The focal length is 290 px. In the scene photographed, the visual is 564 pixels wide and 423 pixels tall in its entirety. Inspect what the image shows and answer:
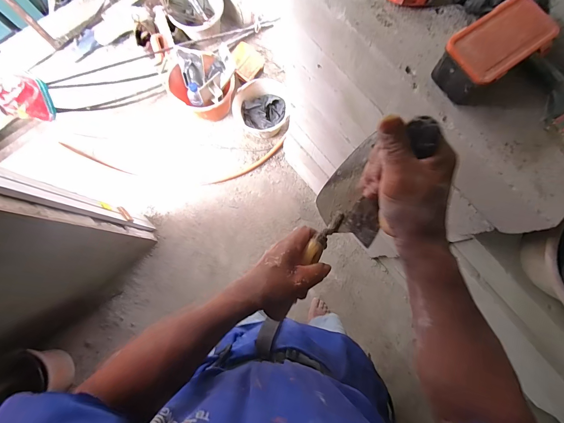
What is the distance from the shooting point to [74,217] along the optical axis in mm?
864

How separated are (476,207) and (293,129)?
65.5 cm

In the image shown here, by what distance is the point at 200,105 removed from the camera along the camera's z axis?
1.300 metres

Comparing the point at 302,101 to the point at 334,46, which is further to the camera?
the point at 302,101

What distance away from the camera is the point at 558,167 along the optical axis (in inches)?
16.94

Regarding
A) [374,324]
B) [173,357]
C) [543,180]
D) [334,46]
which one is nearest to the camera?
[173,357]

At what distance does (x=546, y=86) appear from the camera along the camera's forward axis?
0.441 m

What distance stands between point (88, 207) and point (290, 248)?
2.751ft

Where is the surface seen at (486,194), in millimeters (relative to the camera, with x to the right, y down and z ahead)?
(333, -28, 479)

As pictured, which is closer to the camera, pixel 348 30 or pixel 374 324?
pixel 348 30

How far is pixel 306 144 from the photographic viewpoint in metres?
1.024

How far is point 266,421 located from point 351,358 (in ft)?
0.903

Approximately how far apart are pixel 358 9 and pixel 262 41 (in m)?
1.189

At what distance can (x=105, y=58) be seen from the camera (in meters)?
1.526

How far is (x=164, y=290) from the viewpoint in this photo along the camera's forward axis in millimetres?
1343

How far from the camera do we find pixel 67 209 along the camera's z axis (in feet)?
2.792

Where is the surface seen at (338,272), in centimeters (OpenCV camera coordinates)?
(24.8, 26.9, 130.4)

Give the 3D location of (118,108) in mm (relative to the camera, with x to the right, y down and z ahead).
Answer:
(-782, -490, 1406)

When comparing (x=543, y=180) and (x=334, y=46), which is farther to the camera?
(x=334, y=46)

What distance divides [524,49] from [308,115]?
1.759 feet

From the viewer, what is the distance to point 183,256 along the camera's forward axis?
4.446ft

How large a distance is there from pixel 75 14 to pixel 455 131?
1.973 meters

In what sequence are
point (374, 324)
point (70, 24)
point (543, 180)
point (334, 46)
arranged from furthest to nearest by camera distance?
1. point (70, 24)
2. point (374, 324)
3. point (334, 46)
4. point (543, 180)
